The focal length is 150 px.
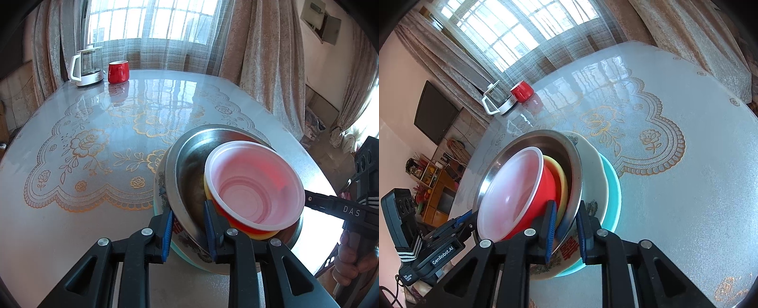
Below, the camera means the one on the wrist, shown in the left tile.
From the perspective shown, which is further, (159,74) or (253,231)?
(159,74)

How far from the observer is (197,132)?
0.558 feet

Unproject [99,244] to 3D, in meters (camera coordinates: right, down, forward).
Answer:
(-0.050, 0.044, 0.061)

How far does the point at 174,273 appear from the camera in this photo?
13.2 centimetres

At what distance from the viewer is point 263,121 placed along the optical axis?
17.27 inches

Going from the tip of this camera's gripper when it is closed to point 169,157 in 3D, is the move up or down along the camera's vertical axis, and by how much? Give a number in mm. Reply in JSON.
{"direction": "up", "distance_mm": 43}

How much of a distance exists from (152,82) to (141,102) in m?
0.20

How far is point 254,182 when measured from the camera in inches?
7.00

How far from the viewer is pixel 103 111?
314 millimetres

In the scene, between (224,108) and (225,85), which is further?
(225,85)

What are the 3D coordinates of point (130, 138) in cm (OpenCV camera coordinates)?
(-11.3, -5.3, 26.4)

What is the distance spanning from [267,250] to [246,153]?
12.8 centimetres

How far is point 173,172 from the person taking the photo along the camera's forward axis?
0.413ft

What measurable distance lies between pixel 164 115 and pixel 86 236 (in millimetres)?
300

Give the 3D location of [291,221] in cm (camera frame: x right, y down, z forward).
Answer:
(9.4, 5.1, 10.1)

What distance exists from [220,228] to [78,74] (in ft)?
2.17

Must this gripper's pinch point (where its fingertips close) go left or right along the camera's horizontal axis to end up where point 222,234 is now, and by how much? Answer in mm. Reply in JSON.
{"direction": "right", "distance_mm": 20}

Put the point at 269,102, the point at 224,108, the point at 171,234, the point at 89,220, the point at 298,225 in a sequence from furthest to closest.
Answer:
the point at 269,102 → the point at 224,108 → the point at 89,220 → the point at 298,225 → the point at 171,234

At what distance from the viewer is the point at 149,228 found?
3.16 inches

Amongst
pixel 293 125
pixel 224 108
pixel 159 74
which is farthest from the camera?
pixel 293 125

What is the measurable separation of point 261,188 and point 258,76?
92.4 cm

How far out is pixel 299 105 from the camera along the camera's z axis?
0.99m

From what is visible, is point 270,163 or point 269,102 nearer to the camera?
point 270,163

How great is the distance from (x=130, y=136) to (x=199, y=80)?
50.9cm

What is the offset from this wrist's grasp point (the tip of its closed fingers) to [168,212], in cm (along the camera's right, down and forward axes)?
(-1.5, -0.1, -2.9)

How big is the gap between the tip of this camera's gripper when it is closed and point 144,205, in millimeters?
80

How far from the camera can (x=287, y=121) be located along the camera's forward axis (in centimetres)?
105.7
